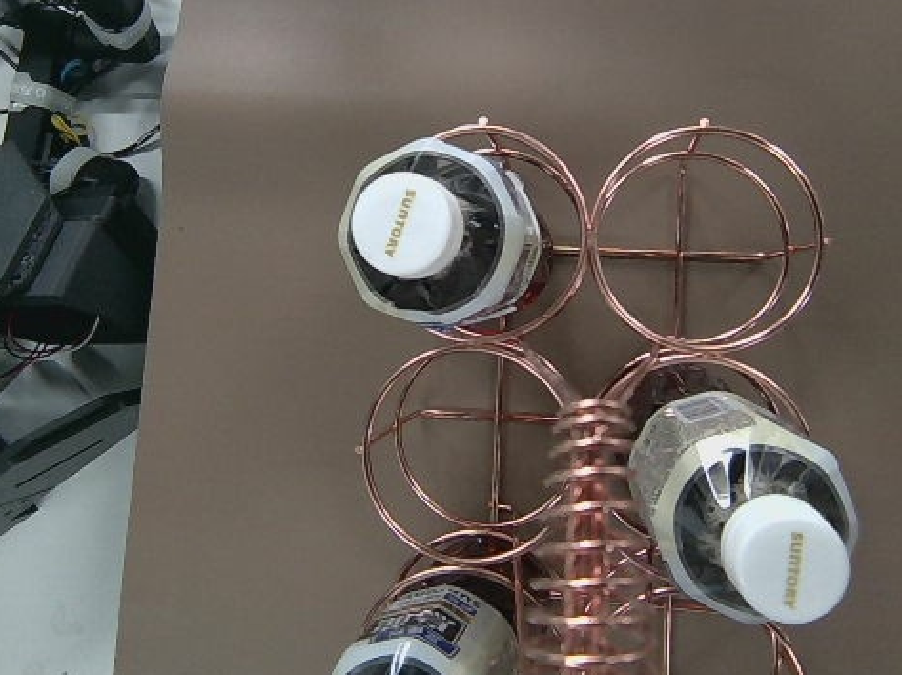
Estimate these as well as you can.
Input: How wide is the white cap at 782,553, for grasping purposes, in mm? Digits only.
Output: 29
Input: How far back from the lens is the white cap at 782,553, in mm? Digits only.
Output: 229
